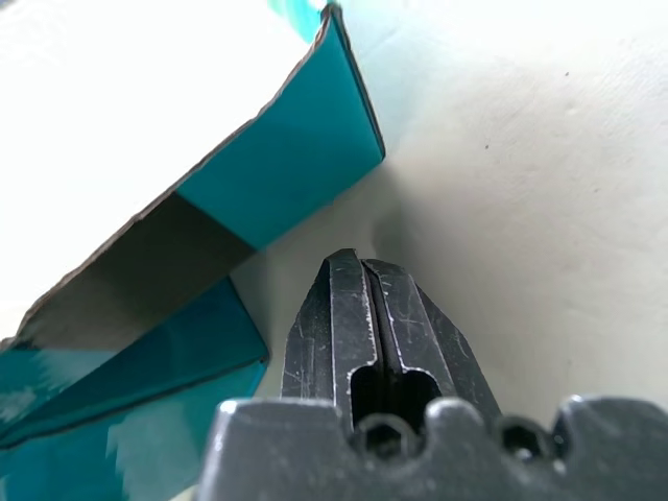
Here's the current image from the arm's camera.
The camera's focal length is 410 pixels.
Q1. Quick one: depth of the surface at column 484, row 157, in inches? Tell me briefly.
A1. 4.2 inches.

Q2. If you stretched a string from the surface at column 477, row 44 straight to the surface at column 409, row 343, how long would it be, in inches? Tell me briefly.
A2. They're about 3.6 inches apart.

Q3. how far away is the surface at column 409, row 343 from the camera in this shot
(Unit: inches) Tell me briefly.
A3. It's roughly 2.5 inches from the lens.

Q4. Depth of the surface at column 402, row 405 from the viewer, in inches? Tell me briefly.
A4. Roughly 2.4 inches from the viewpoint.

